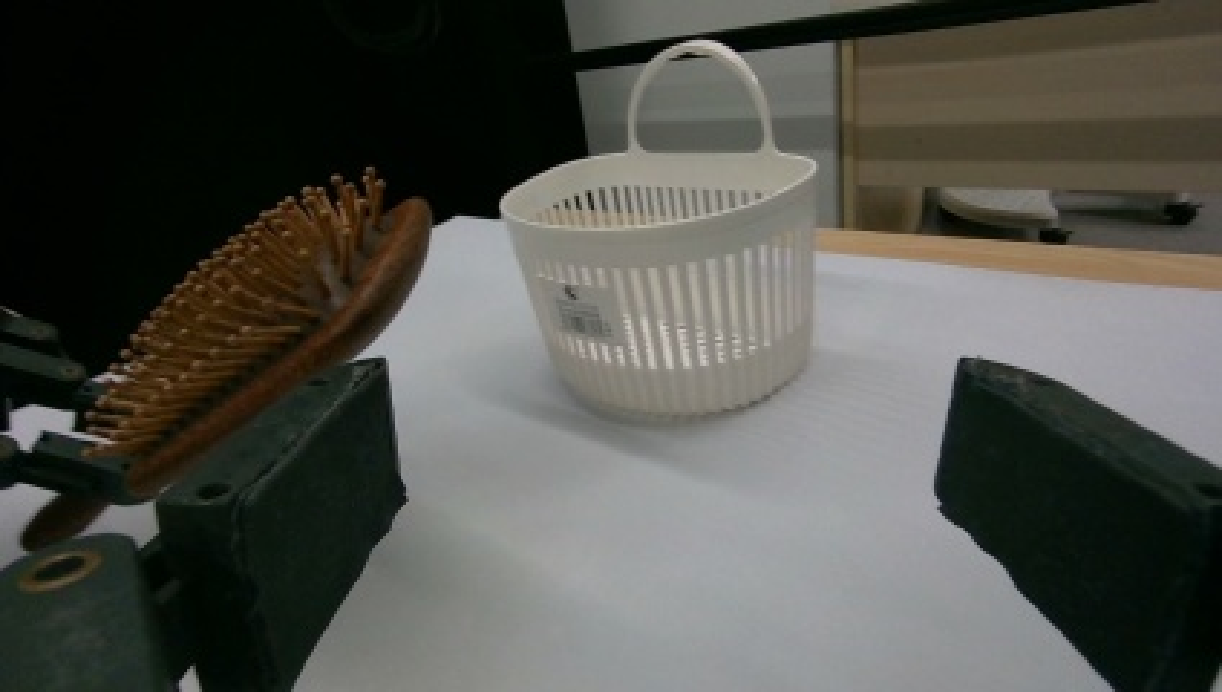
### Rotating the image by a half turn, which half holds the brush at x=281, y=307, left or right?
right

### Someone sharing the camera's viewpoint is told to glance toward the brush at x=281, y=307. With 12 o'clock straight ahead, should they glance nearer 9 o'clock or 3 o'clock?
9 o'clock

